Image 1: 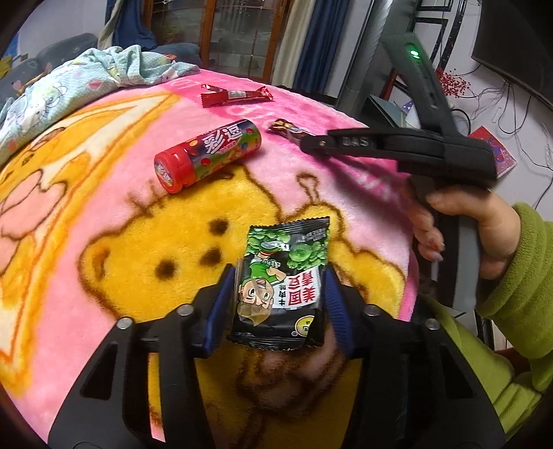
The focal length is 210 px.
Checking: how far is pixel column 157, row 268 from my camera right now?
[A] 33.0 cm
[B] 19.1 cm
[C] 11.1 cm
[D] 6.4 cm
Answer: [C]
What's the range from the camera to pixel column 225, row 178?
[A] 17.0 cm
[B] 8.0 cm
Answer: [A]
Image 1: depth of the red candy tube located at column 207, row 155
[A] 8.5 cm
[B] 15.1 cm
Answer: [B]
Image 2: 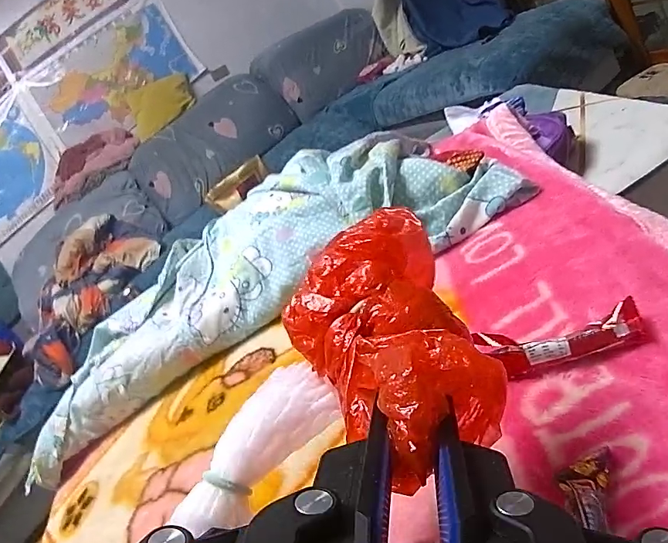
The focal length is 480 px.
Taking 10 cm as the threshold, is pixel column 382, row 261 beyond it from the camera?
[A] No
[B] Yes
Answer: [B]
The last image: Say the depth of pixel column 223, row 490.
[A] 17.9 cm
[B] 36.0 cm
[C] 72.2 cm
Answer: [A]
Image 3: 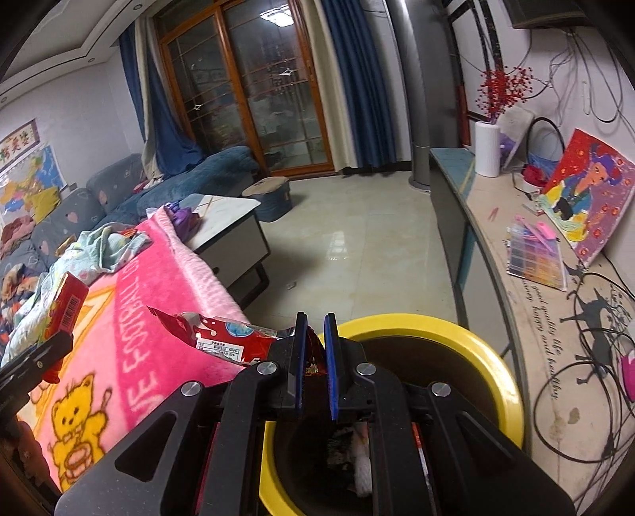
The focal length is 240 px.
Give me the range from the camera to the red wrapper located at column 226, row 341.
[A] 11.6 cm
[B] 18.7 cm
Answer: [A]
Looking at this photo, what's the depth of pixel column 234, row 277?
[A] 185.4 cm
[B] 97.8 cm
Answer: [B]
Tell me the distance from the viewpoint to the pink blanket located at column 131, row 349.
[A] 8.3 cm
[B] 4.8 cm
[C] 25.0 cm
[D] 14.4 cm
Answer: [C]
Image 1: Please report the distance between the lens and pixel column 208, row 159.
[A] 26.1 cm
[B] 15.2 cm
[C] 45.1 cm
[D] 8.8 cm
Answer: [B]
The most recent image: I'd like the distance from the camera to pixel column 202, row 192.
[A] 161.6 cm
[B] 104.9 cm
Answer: [A]
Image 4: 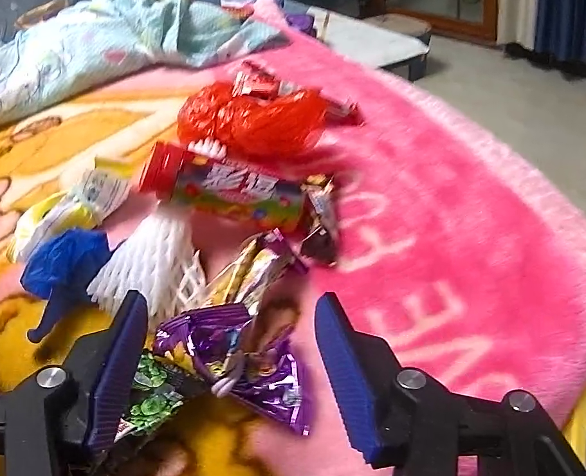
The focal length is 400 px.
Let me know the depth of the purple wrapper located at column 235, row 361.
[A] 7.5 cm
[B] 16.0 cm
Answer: [B]
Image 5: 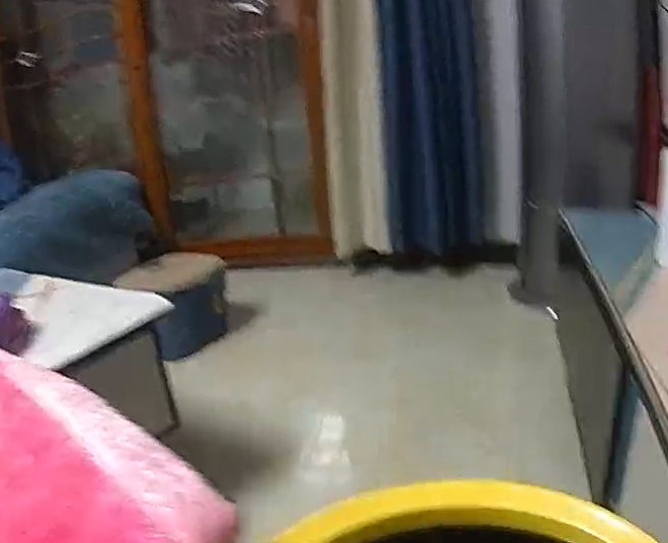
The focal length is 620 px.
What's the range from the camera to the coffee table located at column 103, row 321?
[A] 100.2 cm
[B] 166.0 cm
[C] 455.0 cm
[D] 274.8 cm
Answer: [A]
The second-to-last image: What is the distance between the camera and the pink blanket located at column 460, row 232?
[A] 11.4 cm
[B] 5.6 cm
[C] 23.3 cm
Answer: [C]
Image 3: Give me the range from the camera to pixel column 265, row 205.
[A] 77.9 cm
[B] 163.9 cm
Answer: [B]
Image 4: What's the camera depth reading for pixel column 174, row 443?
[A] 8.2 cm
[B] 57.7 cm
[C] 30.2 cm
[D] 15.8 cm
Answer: [D]
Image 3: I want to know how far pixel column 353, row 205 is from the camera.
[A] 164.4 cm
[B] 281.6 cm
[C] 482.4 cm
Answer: [A]
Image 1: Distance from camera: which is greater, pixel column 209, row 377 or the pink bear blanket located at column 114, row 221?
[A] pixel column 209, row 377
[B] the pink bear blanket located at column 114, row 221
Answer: [B]
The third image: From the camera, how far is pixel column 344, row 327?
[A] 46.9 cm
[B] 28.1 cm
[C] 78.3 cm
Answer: [B]
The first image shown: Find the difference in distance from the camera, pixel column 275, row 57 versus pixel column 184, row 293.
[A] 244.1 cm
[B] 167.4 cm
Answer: [B]
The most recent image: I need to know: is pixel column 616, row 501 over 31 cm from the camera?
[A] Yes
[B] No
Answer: [A]
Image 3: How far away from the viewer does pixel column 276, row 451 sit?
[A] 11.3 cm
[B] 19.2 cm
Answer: [B]
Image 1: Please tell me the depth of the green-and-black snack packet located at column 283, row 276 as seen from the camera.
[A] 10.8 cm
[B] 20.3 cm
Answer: [A]
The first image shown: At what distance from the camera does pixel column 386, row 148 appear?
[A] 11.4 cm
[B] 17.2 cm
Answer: [A]
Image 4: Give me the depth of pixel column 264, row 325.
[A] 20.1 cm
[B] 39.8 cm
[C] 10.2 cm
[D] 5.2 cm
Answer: [A]
